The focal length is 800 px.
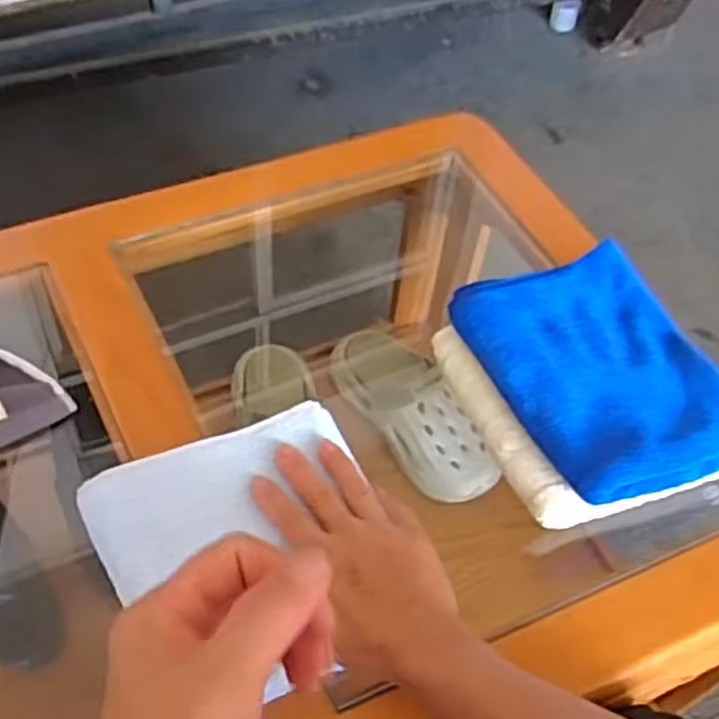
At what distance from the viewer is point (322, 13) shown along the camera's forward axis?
1371mm

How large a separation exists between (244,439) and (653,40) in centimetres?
148.1

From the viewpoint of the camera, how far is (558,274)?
63.6 cm

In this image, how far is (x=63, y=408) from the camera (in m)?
0.586

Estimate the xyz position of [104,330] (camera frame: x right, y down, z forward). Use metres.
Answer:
(-0.198, -0.016, 0.622)

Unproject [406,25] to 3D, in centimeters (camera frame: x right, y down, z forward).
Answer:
(7.3, -54.3, 150.4)

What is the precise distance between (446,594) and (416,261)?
0.586 metres

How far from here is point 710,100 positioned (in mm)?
1556

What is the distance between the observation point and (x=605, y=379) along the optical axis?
57.4cm

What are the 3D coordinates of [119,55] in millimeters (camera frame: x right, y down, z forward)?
(-356, -423, 1256)

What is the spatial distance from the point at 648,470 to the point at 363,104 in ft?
3.980

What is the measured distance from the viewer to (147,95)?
1.467 metres

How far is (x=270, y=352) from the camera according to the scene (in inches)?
38.50

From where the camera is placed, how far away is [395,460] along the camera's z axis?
959mm

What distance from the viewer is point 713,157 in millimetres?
1437

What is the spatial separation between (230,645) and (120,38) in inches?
46.40
